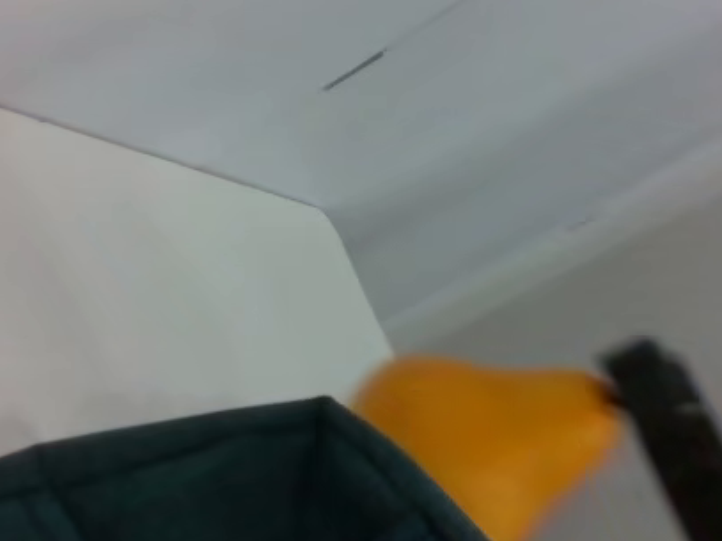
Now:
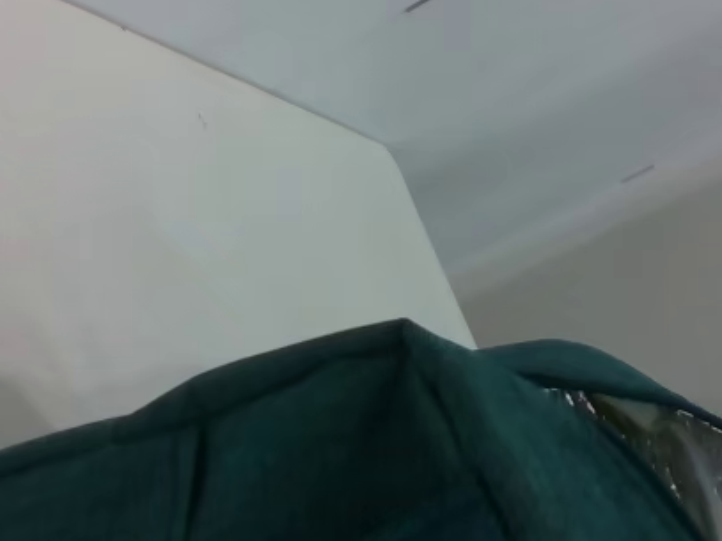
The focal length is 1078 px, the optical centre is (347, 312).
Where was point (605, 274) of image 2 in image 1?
[557, 314]
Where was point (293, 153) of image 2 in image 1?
[221, 225]
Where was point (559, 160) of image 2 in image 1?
[498, 211]
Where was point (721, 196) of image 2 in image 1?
[665, 235]
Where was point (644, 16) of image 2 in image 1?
[562, 80]
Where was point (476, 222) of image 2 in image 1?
[422, 272]
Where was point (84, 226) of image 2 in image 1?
out of view
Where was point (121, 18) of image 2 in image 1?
[38, 110]
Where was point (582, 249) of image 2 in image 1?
[533, 290]
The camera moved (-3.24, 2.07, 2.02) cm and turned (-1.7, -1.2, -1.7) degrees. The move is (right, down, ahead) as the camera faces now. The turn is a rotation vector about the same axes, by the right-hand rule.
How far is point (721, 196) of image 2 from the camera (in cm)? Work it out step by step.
Same point in image 1: (665, 235)
Lens distortion: small
Corrected for the turn = (665, 235) rotated by (1.7, 1.2, 1.7) degrees = (693, 212)
Parallax in x = 693 − 721 = -28 px
Pixels from centre = 693 − 347 = 346 px
Depth = (focal length × move right − pixels from centre × move ahead) / parallax = (1078 × (-3.24) − 346 × 2.02) / (-28) = (-3492.72 − 698.92) / (-28) = -4191.64 / (-28) = 149.7 cm
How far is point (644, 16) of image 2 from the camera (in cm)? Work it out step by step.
Same point in image 1: (562, 80)
Lens distortion: small
Corrected for the turn = (562, 80) rotated by (1.7, 1.2, 1.7) degrees = (594, 52)
Parallax in x = 594 − 644 = -50 px
Pixels from centre = 594 − 347 = 247 px
Depth = (focal length × move right − pixels from centre × move ahead) / parallax = (1078 × (-3.24) − 247 × 2.02) / (-50) = (-3492.72 − 498.94) / (-50) = -3991.66 / (-50) = 79.8 cm
